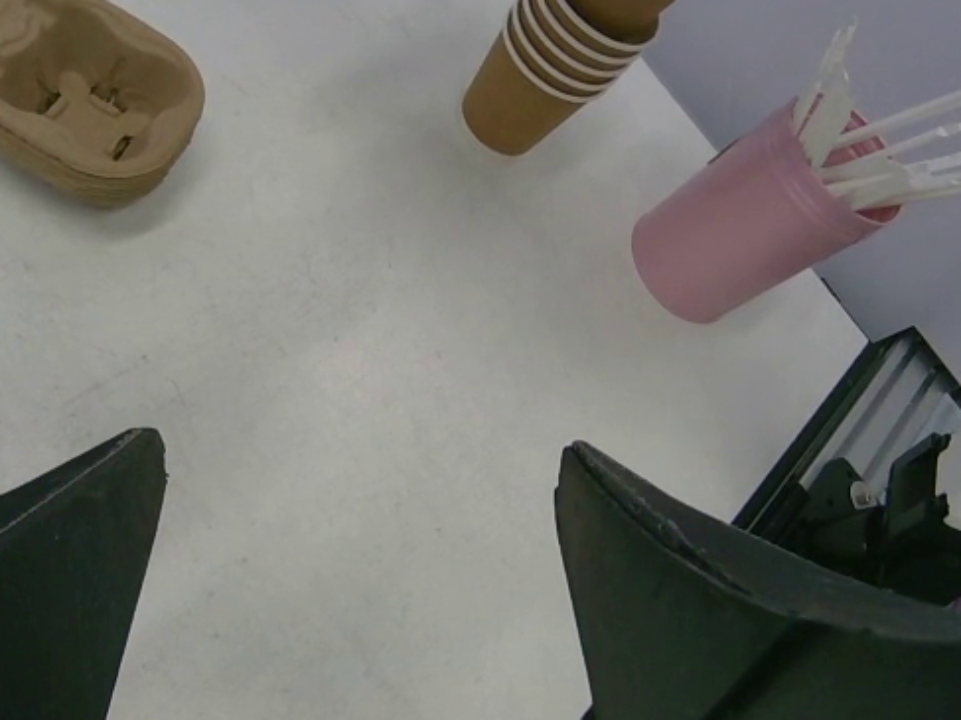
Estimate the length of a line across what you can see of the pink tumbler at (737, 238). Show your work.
Actual span ≈ 15.0 cm
Edge pixels: (657, 300), (817, 178)
Span in pixels = sqrt((817 - 657)^2 + (300 - 178)^2) = 201 px
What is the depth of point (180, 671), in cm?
37.4
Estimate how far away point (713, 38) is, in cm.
73.9
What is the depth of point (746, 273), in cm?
55.9
